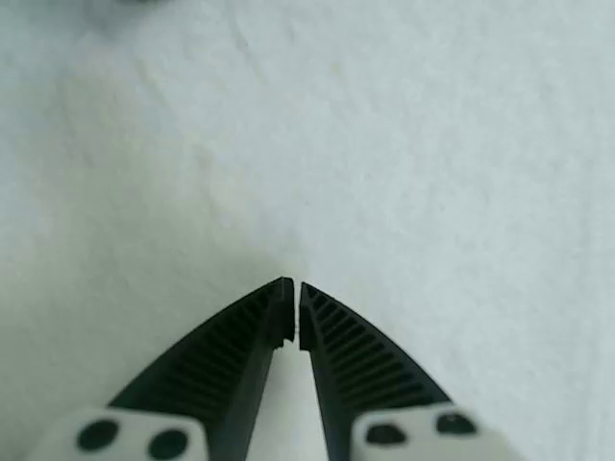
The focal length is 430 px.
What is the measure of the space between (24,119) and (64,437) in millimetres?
117

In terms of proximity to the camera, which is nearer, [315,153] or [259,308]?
[259,308]

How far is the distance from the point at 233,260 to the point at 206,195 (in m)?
0.024

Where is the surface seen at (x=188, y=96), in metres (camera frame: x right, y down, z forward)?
(-0.044, -0.045, 0.146)

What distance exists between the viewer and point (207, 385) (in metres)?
0.088

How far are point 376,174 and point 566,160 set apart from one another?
0.064 meters

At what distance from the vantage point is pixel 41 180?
0.467 feet

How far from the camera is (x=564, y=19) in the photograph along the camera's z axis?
151 millimetres

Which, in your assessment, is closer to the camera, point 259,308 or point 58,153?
point 259,308

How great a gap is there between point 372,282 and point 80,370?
0.313 feet

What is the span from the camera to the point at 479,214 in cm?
14.3

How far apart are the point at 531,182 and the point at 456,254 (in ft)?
0.115

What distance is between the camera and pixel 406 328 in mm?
138

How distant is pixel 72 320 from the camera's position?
137mm

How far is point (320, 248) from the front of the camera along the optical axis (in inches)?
5.54

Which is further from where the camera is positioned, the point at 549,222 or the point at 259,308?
the point at 549,222

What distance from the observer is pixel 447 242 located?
0.464 feet

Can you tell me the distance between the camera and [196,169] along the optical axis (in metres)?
0.143

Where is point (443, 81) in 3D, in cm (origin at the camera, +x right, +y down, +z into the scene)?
(4.3, -5.1, 14.8)

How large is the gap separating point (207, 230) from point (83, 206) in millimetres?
41

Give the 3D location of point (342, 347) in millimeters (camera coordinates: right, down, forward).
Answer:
(6, 27, 99)
